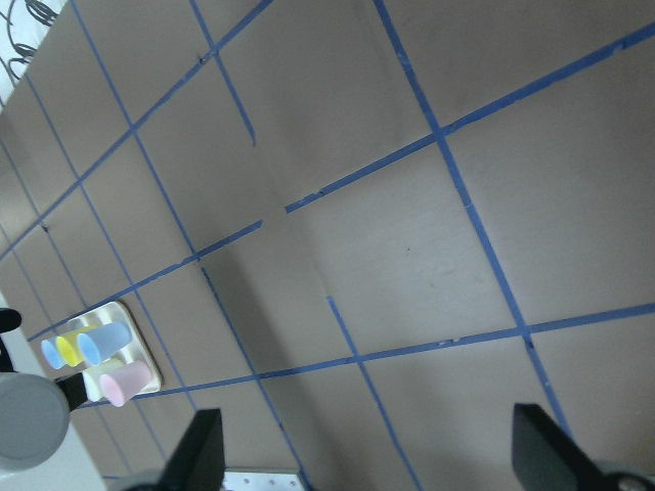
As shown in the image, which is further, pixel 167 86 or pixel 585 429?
pixel 167 86

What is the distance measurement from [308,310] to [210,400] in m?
0.39

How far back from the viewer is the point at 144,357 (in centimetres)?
103.2

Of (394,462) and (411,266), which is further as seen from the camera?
(394,462)

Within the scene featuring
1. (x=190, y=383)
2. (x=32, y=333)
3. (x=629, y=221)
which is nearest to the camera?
(x=629, y=221)

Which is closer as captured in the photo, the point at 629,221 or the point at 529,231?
the point at 629,221

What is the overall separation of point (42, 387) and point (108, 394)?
2.219ft

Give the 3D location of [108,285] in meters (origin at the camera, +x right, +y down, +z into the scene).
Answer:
(-0.487, 0.094, 1.027)

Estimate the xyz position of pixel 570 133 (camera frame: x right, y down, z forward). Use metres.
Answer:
(0.222, -0.102, 0.443)

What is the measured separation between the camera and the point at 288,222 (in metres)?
0.68

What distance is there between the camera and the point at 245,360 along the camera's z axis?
0.84 m

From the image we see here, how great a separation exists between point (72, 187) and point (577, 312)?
951mm

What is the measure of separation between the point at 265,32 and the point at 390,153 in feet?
0.73

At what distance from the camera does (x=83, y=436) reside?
1425 mm

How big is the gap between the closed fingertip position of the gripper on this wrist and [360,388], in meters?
0.57

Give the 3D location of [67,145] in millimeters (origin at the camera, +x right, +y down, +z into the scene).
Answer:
(-528, -192, 935)

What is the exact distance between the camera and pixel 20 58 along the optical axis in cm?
94.7

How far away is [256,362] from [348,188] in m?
0.39

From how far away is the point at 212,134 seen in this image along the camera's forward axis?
2.304 feet

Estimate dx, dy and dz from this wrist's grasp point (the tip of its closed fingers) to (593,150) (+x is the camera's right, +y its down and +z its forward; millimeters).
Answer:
(230, -145, 278)

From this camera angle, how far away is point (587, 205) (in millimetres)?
454

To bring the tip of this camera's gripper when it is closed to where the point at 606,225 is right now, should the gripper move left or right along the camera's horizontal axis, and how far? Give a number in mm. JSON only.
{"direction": "right", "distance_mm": 250}

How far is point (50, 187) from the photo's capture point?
40.44 inches

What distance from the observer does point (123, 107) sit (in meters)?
0.80

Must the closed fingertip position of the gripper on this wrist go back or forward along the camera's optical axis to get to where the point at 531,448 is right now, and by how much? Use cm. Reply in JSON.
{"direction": "back", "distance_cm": 2.7}

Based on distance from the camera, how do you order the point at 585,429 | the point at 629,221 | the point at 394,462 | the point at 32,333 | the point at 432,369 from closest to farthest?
1. the point at 629,221
2. the point at 585,429
3. the point at 432,369
4. the point at 394,462
5. the point at 32,333

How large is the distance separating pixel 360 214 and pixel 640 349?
334 mm
